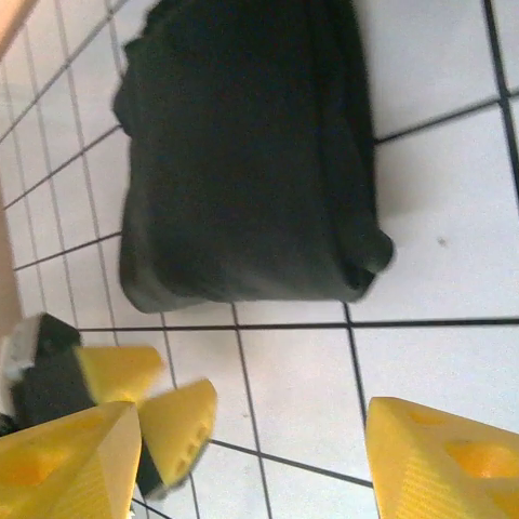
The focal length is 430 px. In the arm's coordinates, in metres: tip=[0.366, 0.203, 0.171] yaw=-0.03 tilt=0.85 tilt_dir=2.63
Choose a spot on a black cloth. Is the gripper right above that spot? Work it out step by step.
Black cloth: pixel (241, 108)
Where the gripper would land: (486, 307)
Error right in the image ≈ -0.108 m
Error up in the image ≈ 0.103 m
Image right, in the arm's axes = (cos(yaw), sin(yaw)) = (cos(-0.03), sin(-0.03)) = (1.000, -0.030)
Image up, in the arm's axes = (-sin(yaw), cos(yaw)) = (0.030, 1.000)
Move = error right × image right + error up × image up = -0.108 × (1.000, -0.030) + 0.103 × (0.030, 1.000) = (-0.105, 0.106) m
New position = tip + move = (0.366, 0.203) + (-0.105, 0.106) = (0.261, 0.309) m
Distance to move = √((-0.105)² + 0.106²) = 0.149 m
Lined up (within 0.02 m)? 0.149 ≥ 0.02, so no
